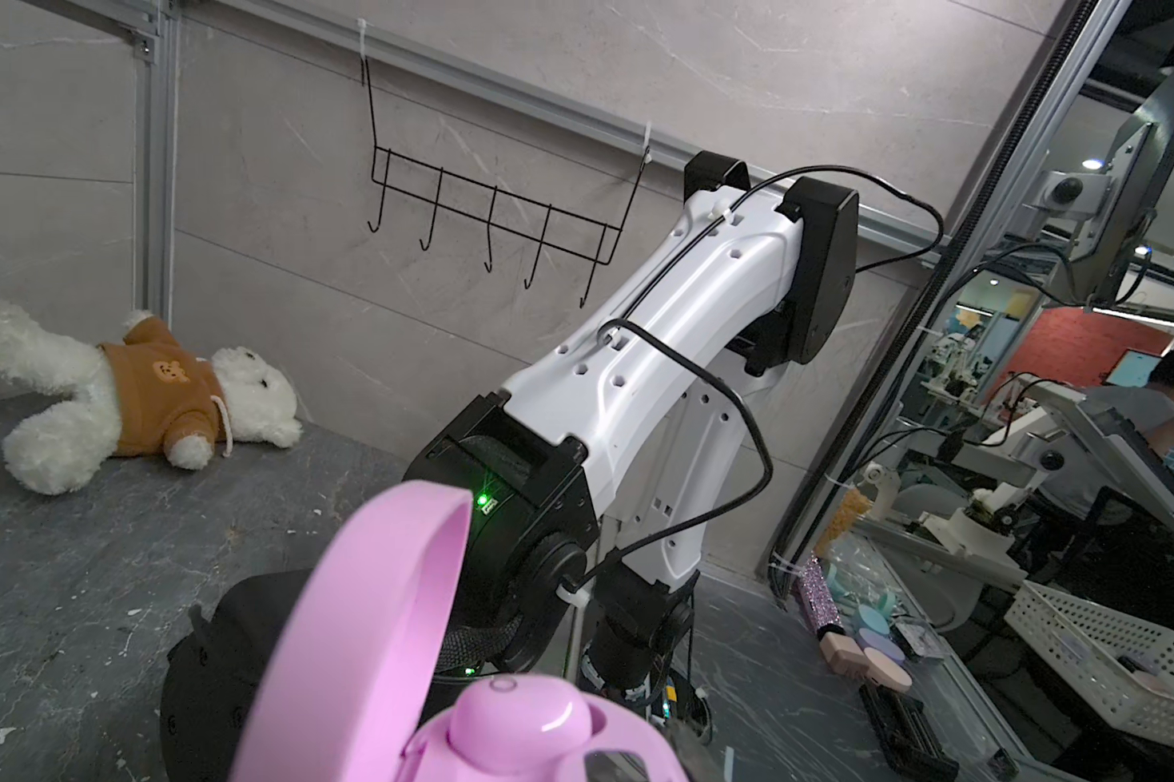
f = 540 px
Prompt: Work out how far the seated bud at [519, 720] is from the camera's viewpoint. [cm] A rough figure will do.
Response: 8 cm

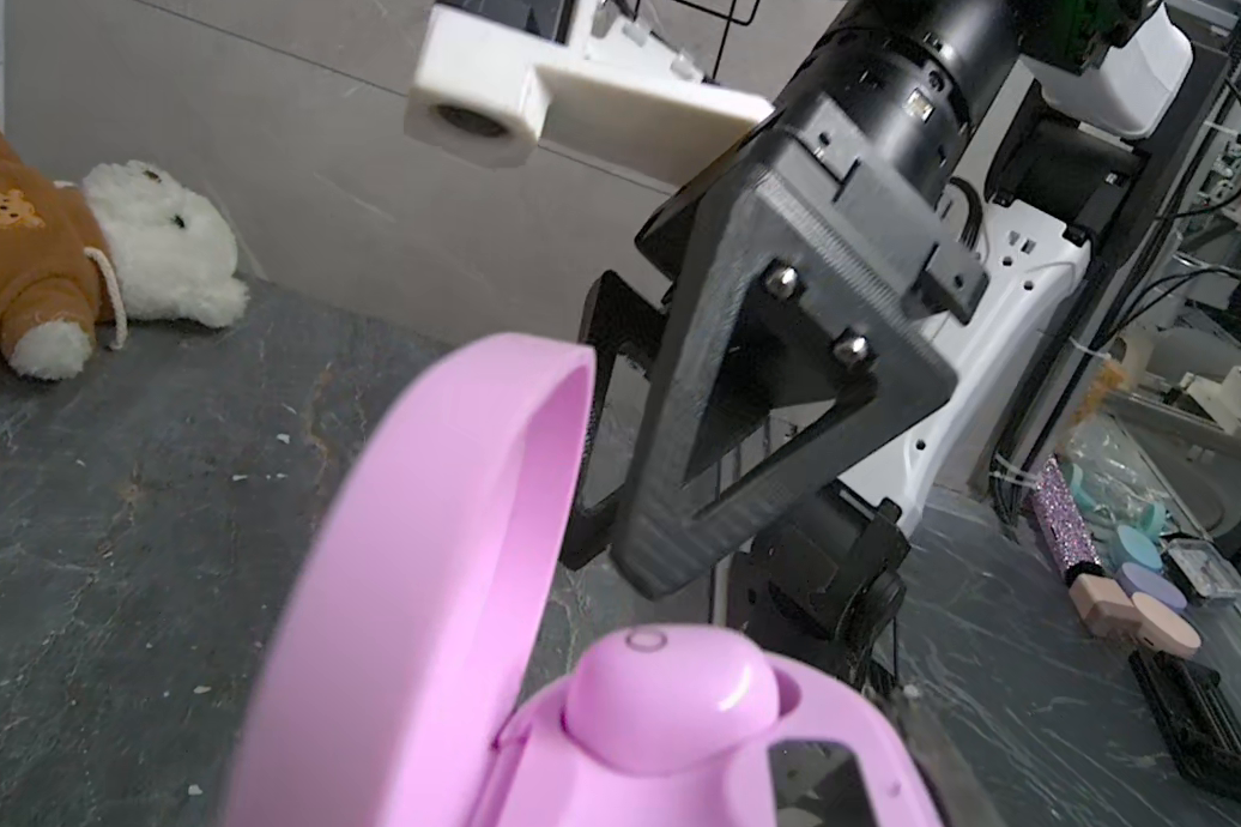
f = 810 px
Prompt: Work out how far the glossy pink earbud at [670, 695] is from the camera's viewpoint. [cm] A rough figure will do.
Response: 8 cm

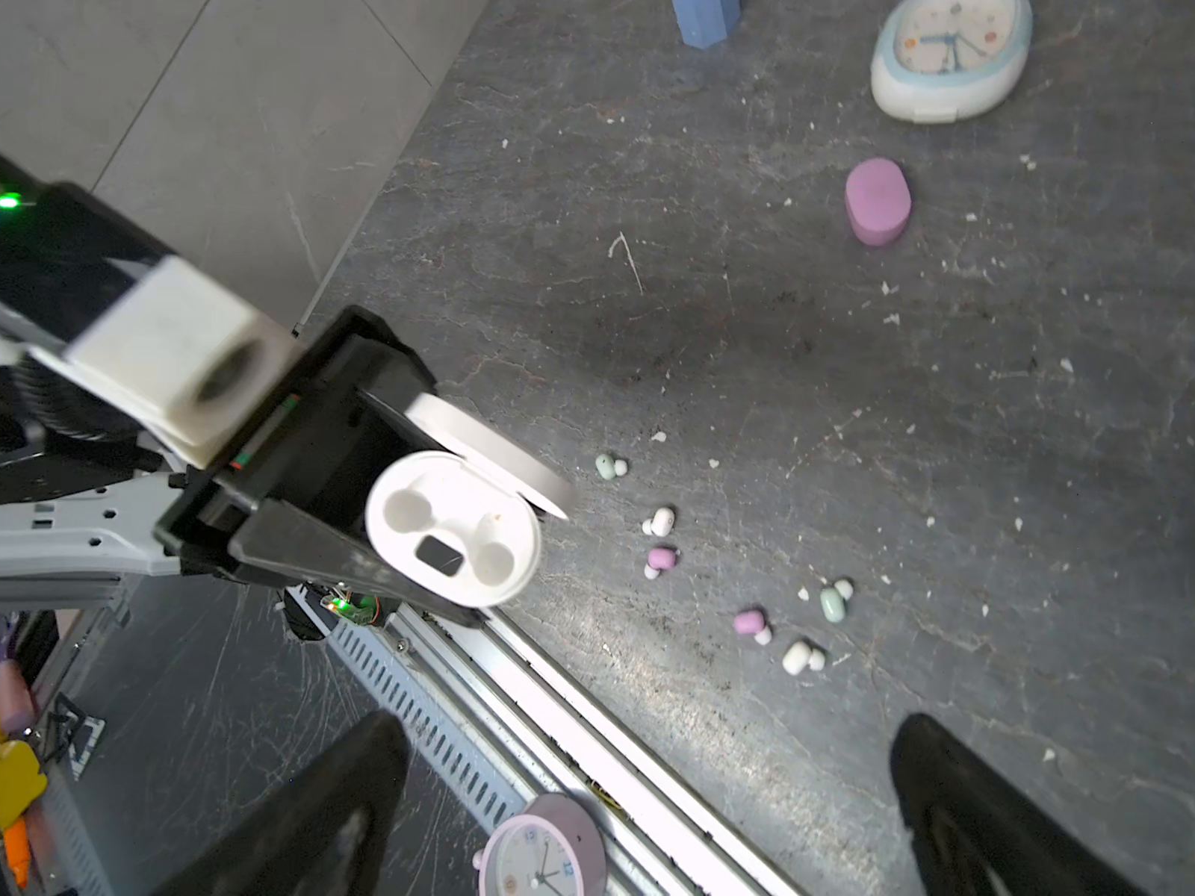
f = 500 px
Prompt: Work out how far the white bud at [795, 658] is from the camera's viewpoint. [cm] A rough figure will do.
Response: 34 cm

